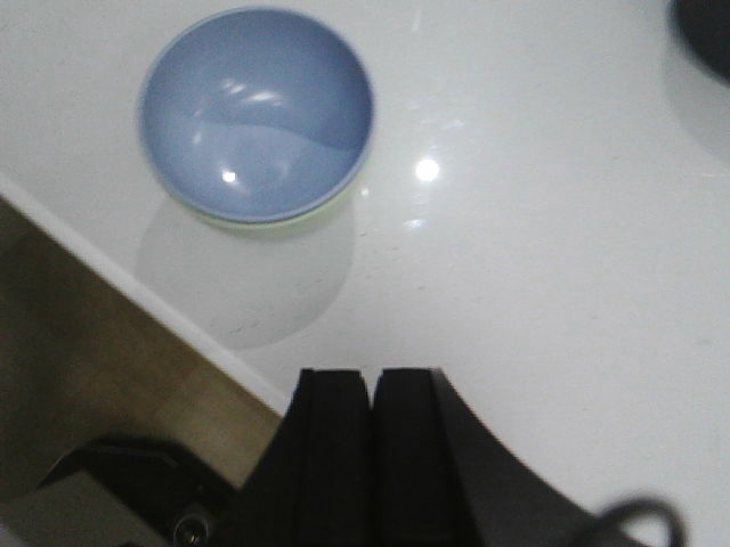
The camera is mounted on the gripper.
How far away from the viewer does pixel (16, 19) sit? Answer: approximately 44.3 centimetres
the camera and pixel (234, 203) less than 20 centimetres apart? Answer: no
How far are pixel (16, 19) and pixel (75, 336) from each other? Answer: approximately 83.4 centimetres
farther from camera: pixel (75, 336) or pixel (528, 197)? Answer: pixel (75, 336)
